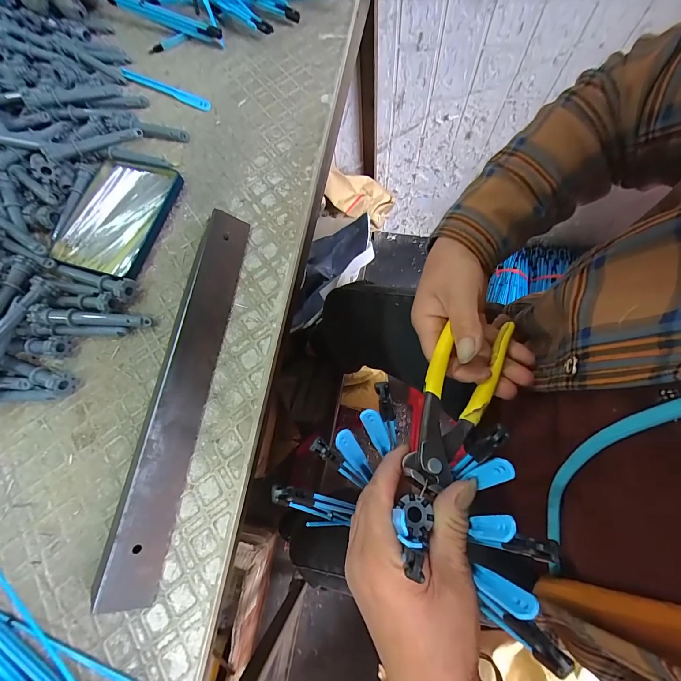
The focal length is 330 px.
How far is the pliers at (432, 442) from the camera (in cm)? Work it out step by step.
Opposite edges: (501, 327), (448, 486)
Actual size across the line of sight ≈ 12.6 cm
Size in pixels = √((501 − 448)² + (486 − 327)²) = 168 px
Depth = focal length × actual size ÷ size in pixels = 330 × 12.6 ÷ 168 = 24.8 cm
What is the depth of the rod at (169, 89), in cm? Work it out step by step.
Opposite edges: (120, 71), (211, 108)
Actual size across the line of sight ≈ 11.8 cm
Size in pixels = √((211 − 120)² + (108 − 71)²) = 98 px
Depth = focal length × actual size ÷ size in pixels = 330 × 11.8 ÷ 98 = 39.7 cm
